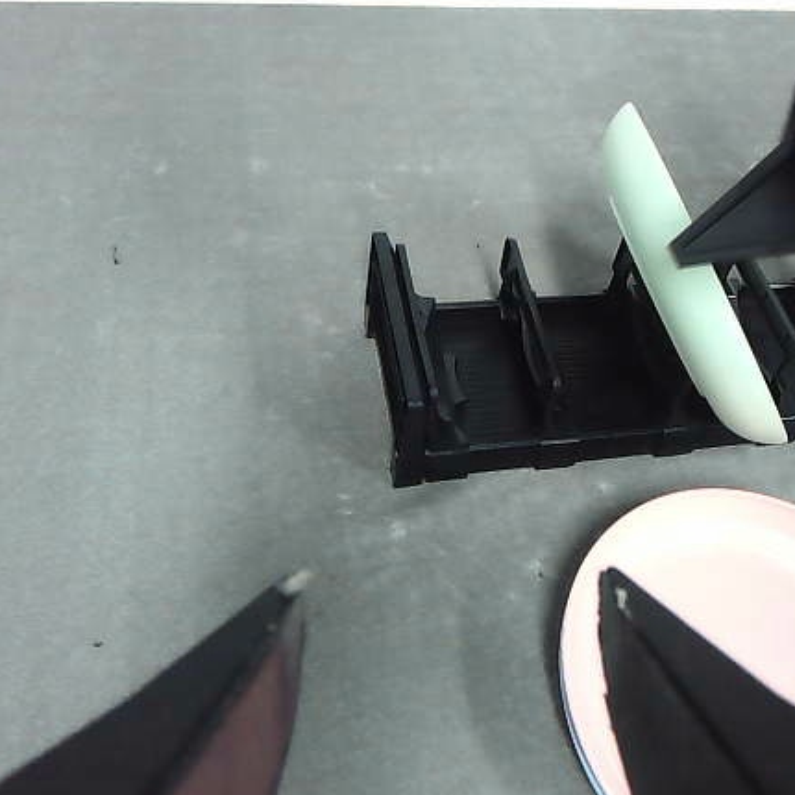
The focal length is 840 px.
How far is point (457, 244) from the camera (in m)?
0.574
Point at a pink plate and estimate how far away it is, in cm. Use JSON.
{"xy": [771, 638], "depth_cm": 43.5}
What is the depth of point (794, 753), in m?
0.076
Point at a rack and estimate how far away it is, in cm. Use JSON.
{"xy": [477, 389], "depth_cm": 49.4}
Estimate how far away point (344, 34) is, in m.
0.695
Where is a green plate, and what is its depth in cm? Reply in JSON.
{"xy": [688, 322], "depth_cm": 37.6}
